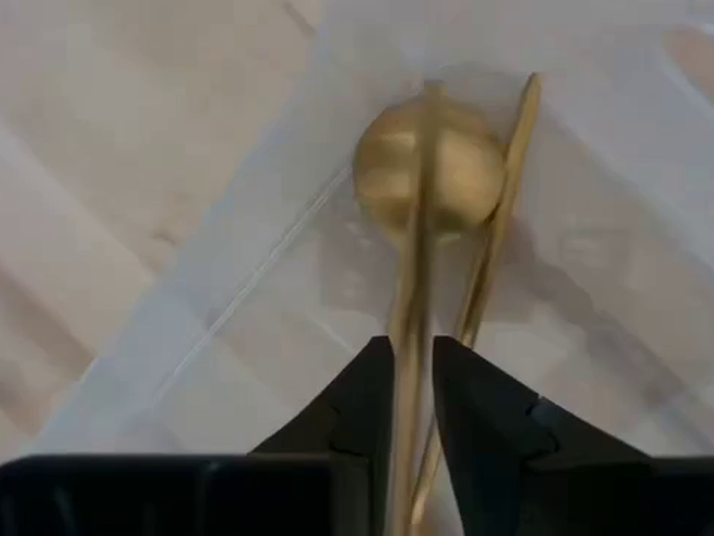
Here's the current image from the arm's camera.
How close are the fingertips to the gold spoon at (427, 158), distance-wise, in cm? about 4.8 cm
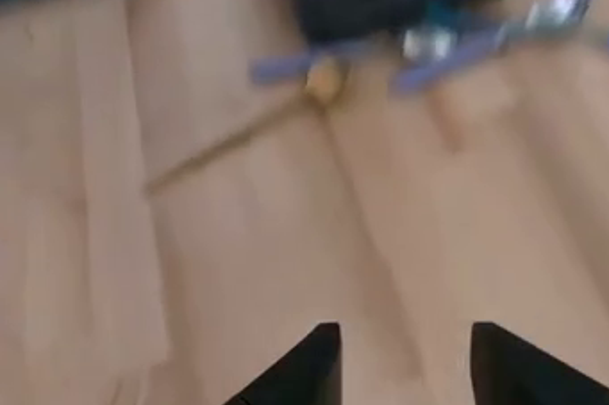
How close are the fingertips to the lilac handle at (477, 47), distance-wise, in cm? about 38.3 cm
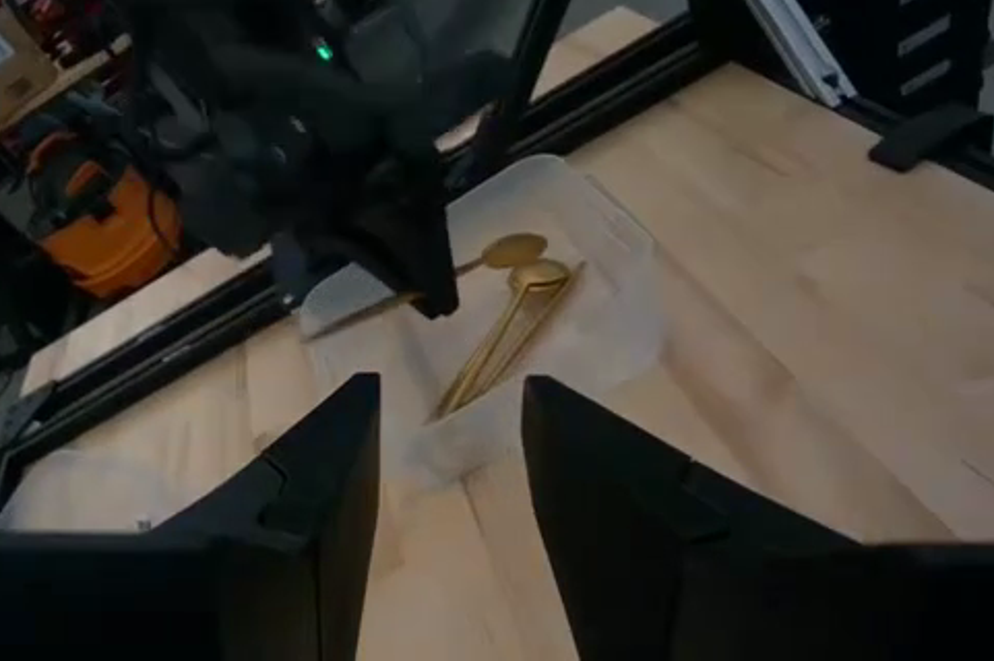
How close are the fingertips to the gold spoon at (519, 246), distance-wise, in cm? about 39.8 cm
